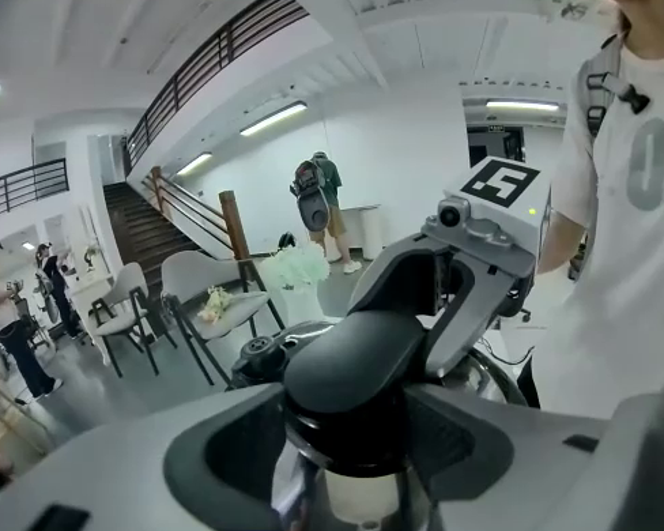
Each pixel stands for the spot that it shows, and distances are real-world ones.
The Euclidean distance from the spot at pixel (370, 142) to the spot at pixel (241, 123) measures 7.2 ft.
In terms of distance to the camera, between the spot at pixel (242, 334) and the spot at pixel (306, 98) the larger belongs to the spot at pixel (306, 98).
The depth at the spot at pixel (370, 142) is 8.9 ft.
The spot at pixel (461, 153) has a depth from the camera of 7.5 ft.
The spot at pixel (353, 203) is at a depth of 10.2 ft.
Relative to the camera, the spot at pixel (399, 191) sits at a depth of 9.1 ft.
